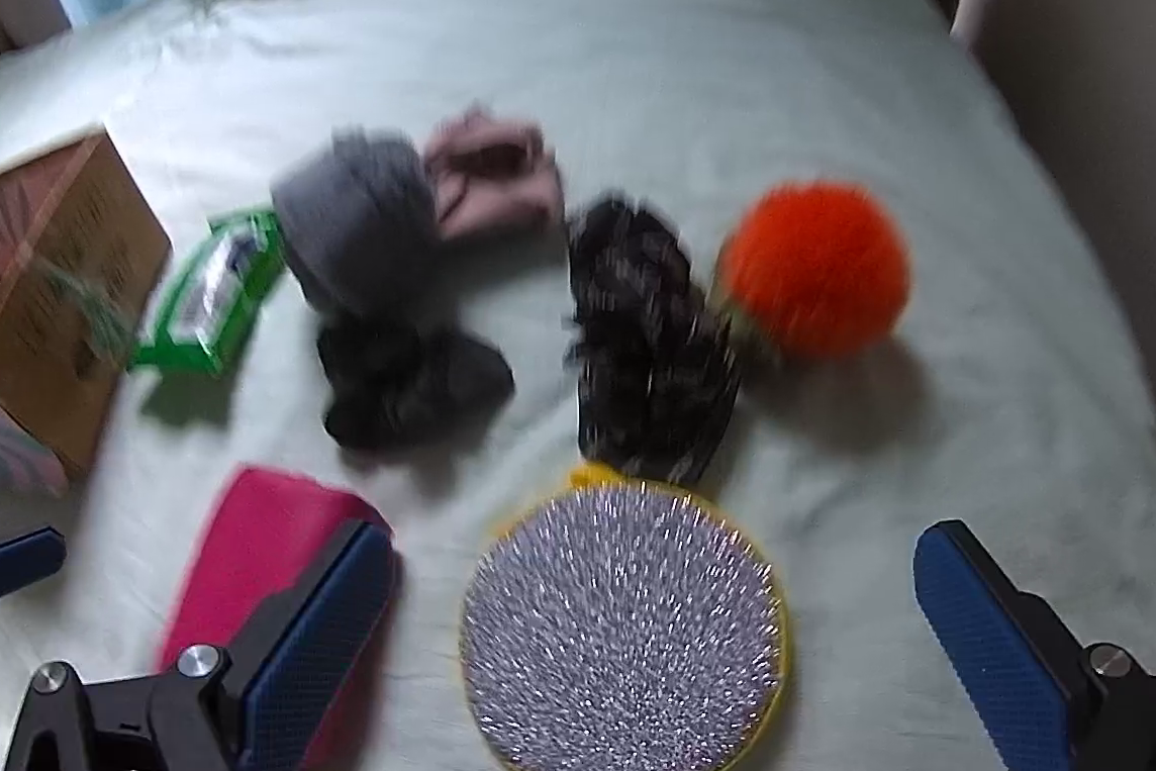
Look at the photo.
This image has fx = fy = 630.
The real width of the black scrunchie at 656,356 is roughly 0.05 m.
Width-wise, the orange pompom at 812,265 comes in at 0.07 m.
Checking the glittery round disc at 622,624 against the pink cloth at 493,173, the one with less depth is the glittery round disc.
